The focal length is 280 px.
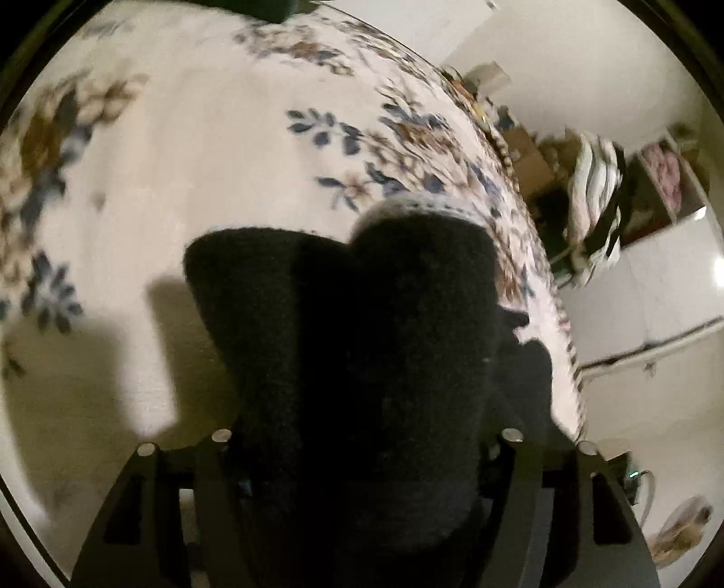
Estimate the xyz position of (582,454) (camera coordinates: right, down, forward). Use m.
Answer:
(0.071, 0.048, 0.059)

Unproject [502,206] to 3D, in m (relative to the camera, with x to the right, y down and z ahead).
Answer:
(0.254, -0.183, 0.443)

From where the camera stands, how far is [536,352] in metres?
0.24

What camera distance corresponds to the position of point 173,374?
94 mm

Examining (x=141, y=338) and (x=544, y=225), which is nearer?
(x=141, y=338)

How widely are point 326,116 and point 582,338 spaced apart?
8.038 ft

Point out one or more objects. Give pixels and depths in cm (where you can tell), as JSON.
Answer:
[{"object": "floral bedspread", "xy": [190, 172], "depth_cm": 12.0}, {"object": "dark knitted garment", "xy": [362, 343]}]

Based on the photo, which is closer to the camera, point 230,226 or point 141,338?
point 141,338

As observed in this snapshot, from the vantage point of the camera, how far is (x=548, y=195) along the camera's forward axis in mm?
1374

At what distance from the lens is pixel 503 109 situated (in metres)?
1.16

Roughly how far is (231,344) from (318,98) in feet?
0.86

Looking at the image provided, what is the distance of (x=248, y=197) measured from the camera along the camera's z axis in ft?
0.46

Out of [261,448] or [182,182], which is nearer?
[261,448]

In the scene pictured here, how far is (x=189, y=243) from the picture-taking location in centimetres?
11.3

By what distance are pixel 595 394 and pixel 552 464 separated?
7.250 feet

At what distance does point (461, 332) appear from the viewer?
0.239 feet

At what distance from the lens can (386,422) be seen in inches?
2.60

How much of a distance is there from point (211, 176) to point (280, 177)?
0.05m
